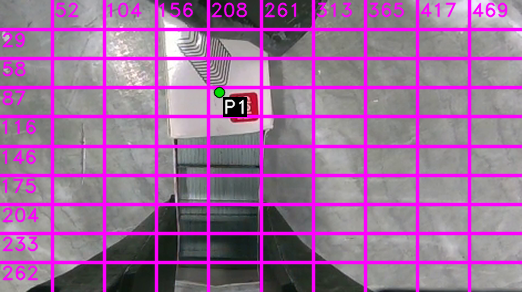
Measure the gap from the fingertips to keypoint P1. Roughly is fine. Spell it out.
Four centimetres
